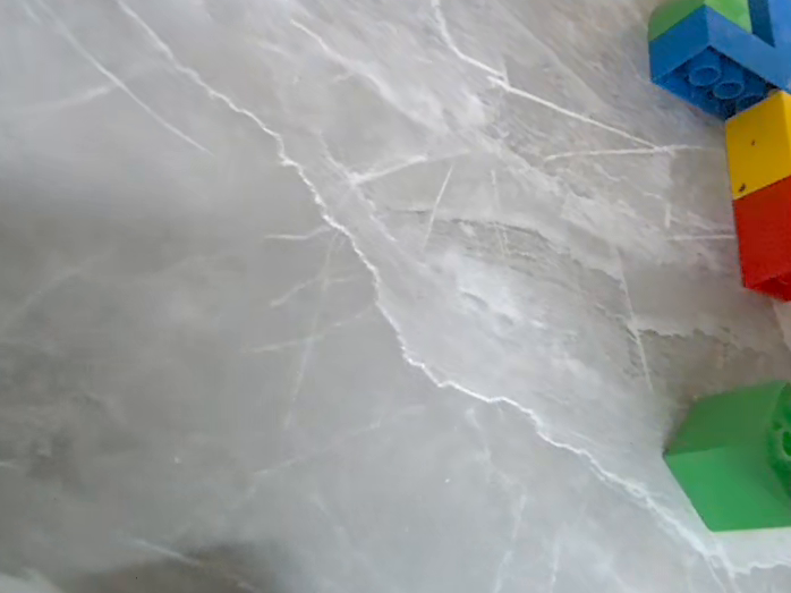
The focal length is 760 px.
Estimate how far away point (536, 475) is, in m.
0.23
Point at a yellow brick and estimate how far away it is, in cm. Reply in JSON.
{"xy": [775, 135], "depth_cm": 32.9}
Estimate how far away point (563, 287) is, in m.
0.26
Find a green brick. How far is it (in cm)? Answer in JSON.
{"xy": [746, 447], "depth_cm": 24.2}
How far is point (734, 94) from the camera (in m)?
0.34
